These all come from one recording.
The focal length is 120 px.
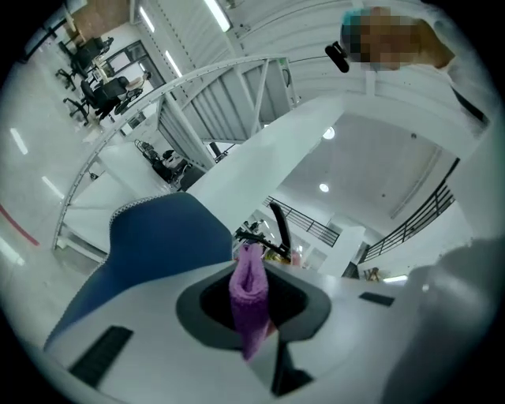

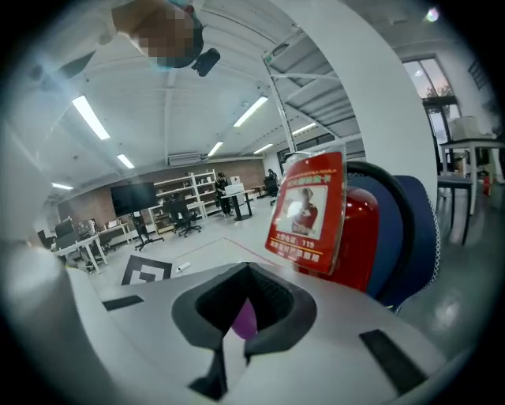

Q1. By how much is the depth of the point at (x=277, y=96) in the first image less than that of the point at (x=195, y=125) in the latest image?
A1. 192.5 centimeters

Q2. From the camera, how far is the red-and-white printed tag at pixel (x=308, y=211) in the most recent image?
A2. About 11.7 centimeters

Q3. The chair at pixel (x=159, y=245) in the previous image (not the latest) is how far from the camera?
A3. About 28.5 centimeters

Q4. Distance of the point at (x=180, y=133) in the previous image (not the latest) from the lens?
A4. About 74.5 centimeters

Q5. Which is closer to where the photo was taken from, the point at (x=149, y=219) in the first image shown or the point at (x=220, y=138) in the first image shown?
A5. The point at (x=149, y=219) in the first image shown

